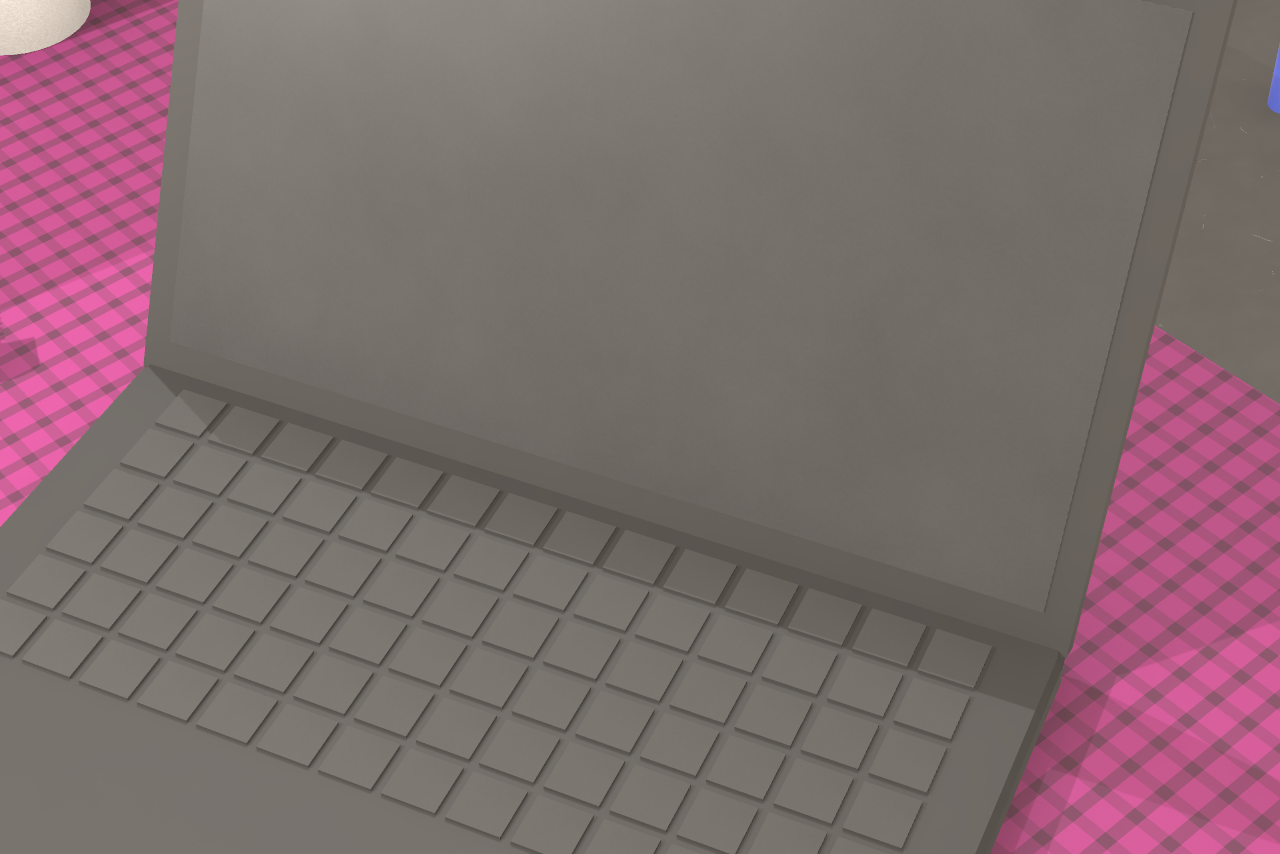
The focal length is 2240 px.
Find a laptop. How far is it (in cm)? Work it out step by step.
Position in the image: (603, 427)
Opposite edges: (91, 427), (1128, 427)
Size in the image = 1128 − 91 = 1037 px
Real size ≈ 31.3 cm
Depth = focal length × real size ÷ size in the image = 2240 × 31.3 ÷ 1037 = 67.6 cm
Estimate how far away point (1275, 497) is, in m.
0.67
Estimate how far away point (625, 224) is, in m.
0.63
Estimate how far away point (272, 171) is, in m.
0.67
